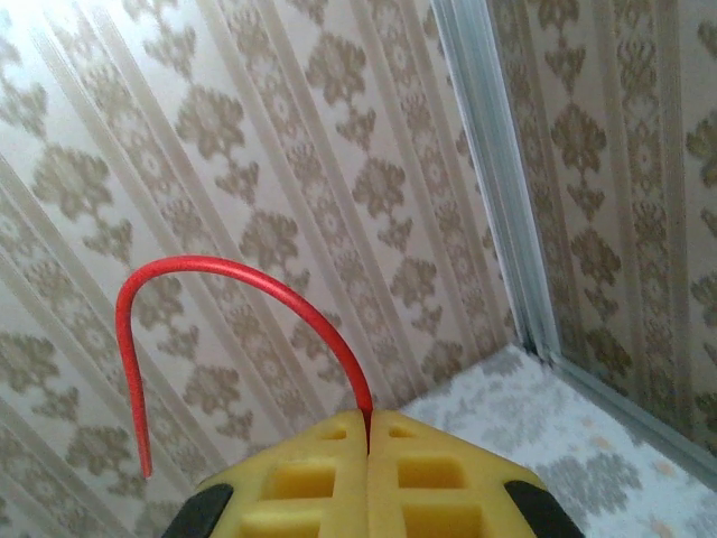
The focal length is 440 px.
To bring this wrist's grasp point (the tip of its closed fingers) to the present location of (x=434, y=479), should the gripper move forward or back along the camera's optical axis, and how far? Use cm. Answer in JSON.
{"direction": "back", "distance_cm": 2.1}

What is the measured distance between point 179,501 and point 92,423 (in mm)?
158

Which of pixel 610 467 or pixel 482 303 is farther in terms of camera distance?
pixel 482 303

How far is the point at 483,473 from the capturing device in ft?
0.22

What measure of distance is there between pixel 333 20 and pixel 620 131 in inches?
11.48

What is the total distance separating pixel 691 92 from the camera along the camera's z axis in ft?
0.98

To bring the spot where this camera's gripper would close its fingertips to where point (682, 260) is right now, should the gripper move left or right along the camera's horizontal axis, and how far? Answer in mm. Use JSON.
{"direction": "right", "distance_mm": 273}

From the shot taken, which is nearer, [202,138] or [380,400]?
[202,138]

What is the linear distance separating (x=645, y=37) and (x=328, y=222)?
1.085ft

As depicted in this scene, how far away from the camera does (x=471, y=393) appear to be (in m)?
0.58

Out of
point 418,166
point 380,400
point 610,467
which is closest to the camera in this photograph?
point 610,467

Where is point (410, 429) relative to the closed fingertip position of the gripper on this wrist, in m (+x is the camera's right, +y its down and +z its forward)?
(0.008, -0.006, -0.013)

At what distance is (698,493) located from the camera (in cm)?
38.7

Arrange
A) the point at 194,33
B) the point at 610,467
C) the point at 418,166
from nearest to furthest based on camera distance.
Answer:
1. the point at 194,33
2. the point at 610,467
3. the point at 418,166

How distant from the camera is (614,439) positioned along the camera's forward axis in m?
0.46

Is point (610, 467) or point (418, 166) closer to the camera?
point (610, 467)

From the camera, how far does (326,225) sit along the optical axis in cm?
50.7

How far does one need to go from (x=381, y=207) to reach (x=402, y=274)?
0.09 metres

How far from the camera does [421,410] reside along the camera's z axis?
58.8 cm

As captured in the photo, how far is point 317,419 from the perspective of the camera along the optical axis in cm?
58.5

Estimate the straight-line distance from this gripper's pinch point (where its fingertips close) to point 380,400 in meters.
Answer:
0.54

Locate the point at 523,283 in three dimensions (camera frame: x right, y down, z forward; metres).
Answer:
(0.219, 0.019, 0.591)

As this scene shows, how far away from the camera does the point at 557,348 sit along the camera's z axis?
63.0 cm

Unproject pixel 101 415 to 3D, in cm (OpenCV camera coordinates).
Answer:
(-29.3, 16.5, 48.7)

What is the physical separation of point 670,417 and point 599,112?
34.8 cm

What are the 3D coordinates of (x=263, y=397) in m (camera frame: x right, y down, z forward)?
(-0.123, 0.161, 0.548)

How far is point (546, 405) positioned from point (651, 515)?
6.00 inches
